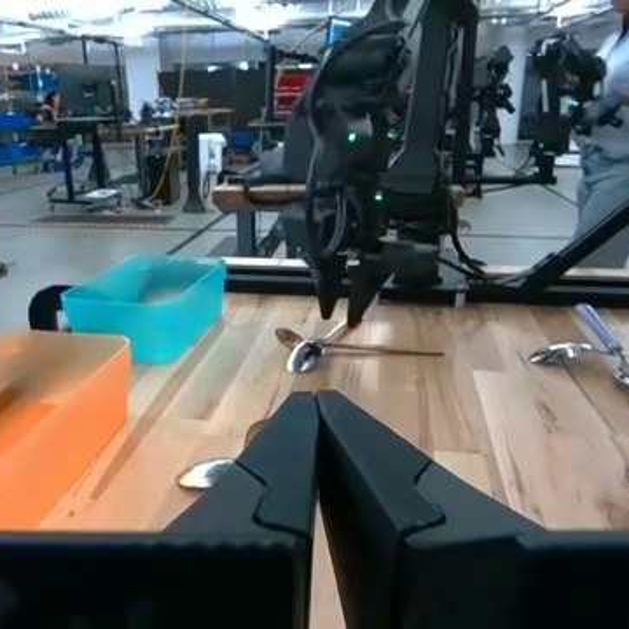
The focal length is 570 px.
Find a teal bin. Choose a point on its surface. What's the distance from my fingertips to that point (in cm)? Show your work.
Where the fingertips would meet: pixel (320, 419), depth ≈ 11.0 cm
Teal bin: pixel (117, 308), depth ≈ 56.4 cm
Forward = object depth − fingertip depth = 56.4 − 11.0 = 45.4 cm
Right of the fingertips ≈ -15.9 cm
Down from the fingertips ≈ -3.1 cm
Straight-line distance = √(forward² + right² + down²) = √(45.4² + (-15.9)² + (-3.1)²) = 48.2 cm
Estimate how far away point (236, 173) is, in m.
2.02
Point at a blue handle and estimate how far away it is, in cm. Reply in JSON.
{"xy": [587, 313], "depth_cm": 59.0}
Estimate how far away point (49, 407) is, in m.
0.49
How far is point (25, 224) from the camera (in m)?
5.25
